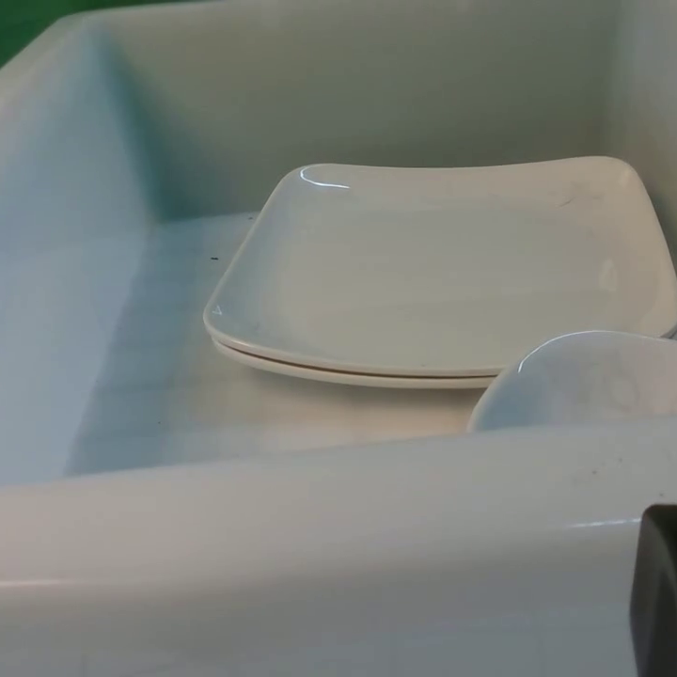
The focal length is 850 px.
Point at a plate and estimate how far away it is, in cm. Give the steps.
Location: (413, 271)
Edge pixels: (223, 275), (671, 262)
Size in the image = √((671 - 223)² + (275 - 262)²) = 448 px
Actual size ≈ 24.6 cm
Distance from the camera = focal length × actual size / size in the image = 850 × 24.6 / 448 = 46.7 cm
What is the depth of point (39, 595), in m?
0.15
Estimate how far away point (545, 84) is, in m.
0.57
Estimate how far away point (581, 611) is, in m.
0.15
